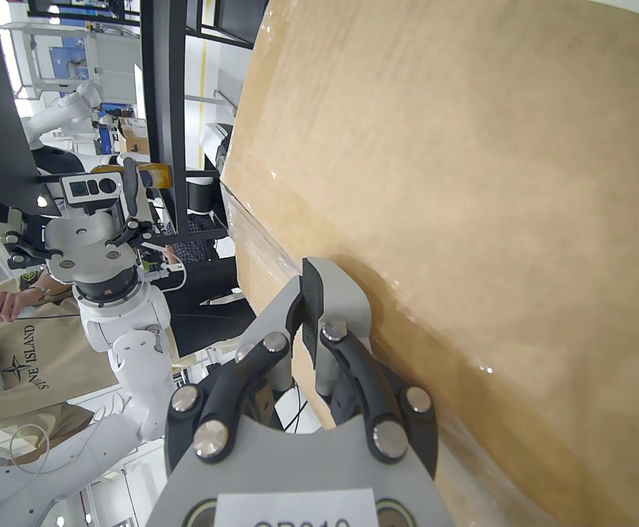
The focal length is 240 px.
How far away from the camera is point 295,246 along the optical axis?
146mm

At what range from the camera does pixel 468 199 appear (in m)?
0.07

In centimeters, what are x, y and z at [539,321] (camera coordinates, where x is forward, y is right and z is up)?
(6.6, 6.8, -1.6)

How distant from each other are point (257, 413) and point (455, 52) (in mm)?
127

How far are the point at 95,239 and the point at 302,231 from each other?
205 mm

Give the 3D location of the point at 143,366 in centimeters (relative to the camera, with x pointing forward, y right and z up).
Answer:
(35.3, -24.2, -14.9)

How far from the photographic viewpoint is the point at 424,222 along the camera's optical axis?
3.49 inches

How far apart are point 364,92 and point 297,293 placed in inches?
3.54

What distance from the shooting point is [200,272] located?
811 mm

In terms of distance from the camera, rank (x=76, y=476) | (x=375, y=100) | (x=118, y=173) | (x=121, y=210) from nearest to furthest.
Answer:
(x=375, y=100) < (x=121, y=210) < (x=118, y=173) < (x=76, y=476)

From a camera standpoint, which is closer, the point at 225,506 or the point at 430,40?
the point at 225,506

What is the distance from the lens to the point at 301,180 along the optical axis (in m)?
0.13

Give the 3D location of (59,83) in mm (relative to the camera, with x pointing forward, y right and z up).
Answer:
(2057, -2373, 1759)

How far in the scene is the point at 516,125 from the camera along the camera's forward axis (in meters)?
0.06

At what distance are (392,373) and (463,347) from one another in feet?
0.09

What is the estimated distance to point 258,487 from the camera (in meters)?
0.05

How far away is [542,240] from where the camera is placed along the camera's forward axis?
6.2cm

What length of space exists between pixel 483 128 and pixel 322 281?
73 millimetres

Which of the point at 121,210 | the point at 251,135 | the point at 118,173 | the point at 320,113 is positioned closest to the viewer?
the point at 320,113

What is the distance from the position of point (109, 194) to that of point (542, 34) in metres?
0.37

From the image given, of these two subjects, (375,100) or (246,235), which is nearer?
(375,100)

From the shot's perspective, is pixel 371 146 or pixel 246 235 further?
pixel 246 235

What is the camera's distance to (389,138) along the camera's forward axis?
0.09 m
